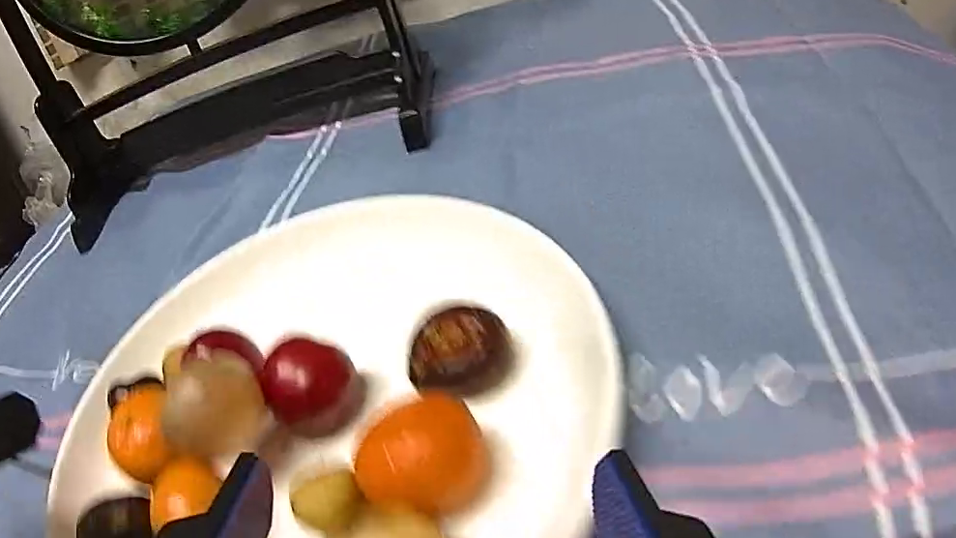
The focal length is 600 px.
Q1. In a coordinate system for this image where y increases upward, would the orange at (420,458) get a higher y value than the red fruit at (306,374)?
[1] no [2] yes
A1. 1

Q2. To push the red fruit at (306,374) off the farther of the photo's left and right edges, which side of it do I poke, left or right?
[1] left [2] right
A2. 1

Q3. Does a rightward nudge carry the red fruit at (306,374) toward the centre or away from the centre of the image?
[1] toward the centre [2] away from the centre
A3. 1

